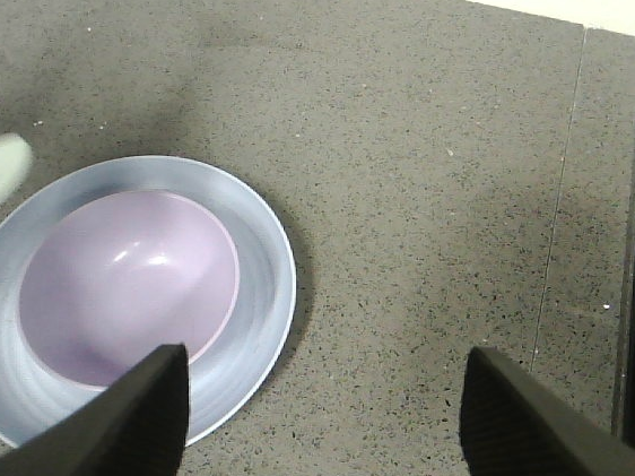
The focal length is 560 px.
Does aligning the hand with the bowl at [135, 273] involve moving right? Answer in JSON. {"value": false}
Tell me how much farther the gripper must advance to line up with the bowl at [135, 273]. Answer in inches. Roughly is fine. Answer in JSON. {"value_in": 10}
